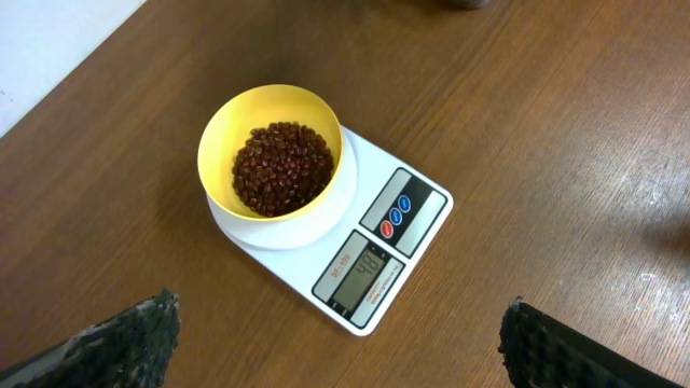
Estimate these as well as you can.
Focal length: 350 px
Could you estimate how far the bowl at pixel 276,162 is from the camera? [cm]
31.3cm
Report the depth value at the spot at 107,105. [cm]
41.9cm
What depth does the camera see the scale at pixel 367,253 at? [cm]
31.2cm
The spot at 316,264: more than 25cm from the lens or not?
yes
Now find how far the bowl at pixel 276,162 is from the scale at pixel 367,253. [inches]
4.5in
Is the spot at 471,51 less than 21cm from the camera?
no
